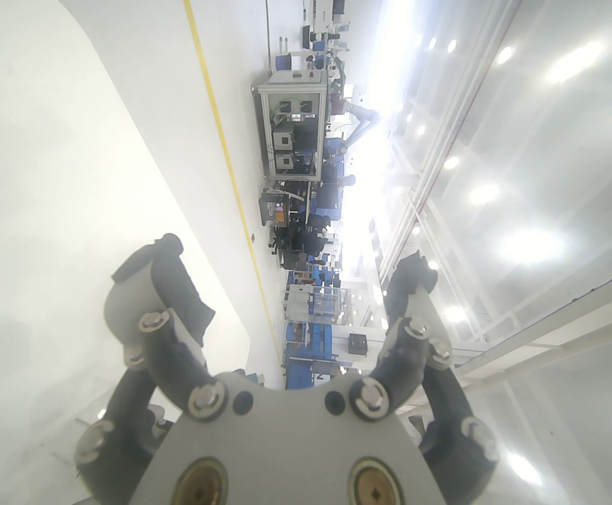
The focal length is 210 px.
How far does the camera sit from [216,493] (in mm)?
50

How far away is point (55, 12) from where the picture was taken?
241 millimetres

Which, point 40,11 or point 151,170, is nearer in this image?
point 40,11

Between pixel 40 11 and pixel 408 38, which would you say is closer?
pixel 40 11

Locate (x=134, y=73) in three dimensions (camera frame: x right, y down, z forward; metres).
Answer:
(-0.767, -0.849, 1.021)

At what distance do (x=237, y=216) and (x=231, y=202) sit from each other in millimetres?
230

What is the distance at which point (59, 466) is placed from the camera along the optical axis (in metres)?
0.222

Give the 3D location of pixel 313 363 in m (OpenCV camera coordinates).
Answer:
(0.482, 2.841, 5.372)

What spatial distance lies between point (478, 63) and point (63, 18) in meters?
6.535

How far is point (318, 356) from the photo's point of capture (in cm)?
536.0

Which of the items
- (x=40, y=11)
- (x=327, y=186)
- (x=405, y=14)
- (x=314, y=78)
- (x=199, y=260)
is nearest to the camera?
(x=40, y=11)

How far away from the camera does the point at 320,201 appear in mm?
3527

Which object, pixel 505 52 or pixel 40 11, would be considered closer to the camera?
pixel 40 11

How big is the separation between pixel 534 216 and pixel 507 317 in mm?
1702

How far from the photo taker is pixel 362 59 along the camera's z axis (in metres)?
5.630

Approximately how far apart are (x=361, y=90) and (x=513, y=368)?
23.170 ft

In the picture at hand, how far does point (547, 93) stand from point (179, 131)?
5064 mm

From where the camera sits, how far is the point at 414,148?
19.687 ft

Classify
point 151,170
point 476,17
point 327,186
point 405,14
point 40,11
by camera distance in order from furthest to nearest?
point 405,14
point 476,17
point 327,186
point 151,170
point 40,11

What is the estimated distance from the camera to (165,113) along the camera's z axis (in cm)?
122.6

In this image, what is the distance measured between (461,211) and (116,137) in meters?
5.907

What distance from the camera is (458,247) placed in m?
4.702

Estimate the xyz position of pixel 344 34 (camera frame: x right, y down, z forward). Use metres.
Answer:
(1.276, -5.544, 5.474)
